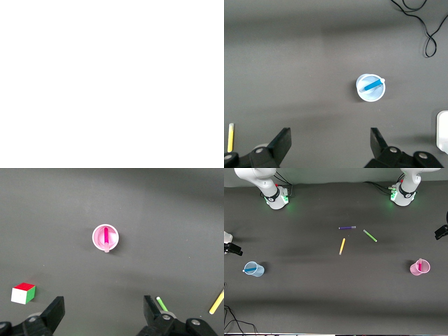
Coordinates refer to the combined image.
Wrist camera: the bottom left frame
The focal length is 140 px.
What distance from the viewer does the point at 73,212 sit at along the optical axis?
544 millimetres

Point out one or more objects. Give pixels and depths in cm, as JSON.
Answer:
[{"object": "colour cube", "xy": [23, 292], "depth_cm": 54.6}]

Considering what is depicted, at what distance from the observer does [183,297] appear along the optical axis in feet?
1.895

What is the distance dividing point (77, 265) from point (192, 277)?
1.605 feet

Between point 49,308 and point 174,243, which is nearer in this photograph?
point 49,308

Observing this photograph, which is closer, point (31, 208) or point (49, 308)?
point (49, 308)

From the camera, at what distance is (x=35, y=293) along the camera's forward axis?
0.606 meters

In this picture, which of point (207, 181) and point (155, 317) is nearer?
point (155, 317)

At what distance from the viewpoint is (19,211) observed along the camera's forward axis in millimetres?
553

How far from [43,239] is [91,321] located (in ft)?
1.372

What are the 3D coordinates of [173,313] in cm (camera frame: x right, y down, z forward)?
(26.6, 26.5, 59.1)

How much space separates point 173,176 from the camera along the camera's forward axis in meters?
0.508

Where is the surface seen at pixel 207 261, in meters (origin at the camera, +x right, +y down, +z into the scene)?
(0.387, 0.033, 0.550)

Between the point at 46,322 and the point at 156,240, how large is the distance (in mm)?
504

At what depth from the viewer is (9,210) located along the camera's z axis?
1.819 feet

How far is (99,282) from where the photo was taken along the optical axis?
0.585 m

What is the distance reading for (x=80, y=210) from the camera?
1.779 ft

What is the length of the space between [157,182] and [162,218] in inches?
5.38
